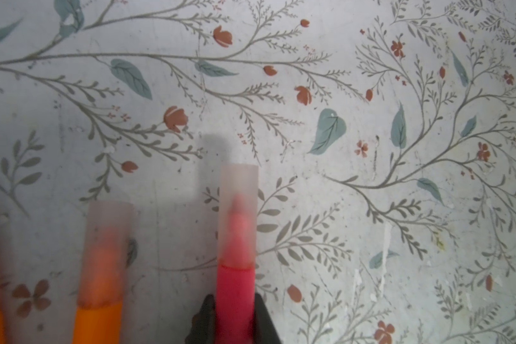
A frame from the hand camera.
Question: Distance of the pink-red pen seen at 235,310 from the gripper fingertips (cm)?
Answer: 1.8

